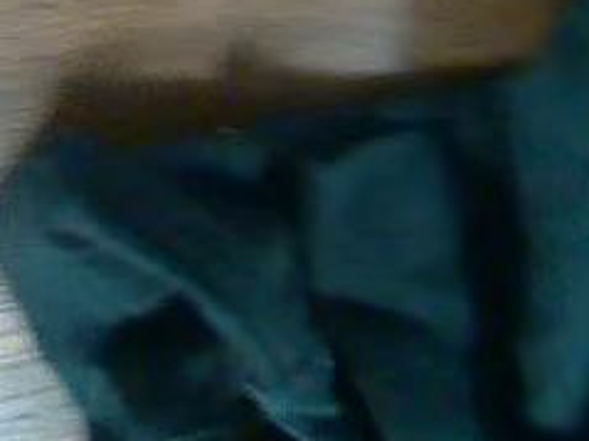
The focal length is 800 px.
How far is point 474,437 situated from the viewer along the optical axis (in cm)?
16.9

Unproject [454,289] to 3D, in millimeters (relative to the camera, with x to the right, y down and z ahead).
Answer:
(32, 14, 168)

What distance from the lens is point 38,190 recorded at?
0.149m

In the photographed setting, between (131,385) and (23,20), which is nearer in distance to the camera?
(23,20)

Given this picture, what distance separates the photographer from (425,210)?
16.3cm

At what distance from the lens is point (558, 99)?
15.8 cm

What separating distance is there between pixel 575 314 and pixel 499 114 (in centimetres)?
4.2

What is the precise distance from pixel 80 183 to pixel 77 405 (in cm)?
6.1

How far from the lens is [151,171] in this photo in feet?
0.494

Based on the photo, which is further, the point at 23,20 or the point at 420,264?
the point at 420,264

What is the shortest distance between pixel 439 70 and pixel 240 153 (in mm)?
42

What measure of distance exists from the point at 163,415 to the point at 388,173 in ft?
0.221

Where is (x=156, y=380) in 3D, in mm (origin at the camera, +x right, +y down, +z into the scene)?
(-29, 34, 166)

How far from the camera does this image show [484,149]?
164 mm

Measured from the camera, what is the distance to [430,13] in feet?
0.516

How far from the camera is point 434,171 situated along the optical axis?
0.533 feet

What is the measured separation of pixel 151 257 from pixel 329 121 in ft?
0.147

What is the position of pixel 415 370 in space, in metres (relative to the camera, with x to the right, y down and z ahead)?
(0.024, 0.031, 0.166)

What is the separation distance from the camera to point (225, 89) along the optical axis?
0.519ft

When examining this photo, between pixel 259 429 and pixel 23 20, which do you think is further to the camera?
pixel 259 429

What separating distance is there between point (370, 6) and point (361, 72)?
0.013 meters
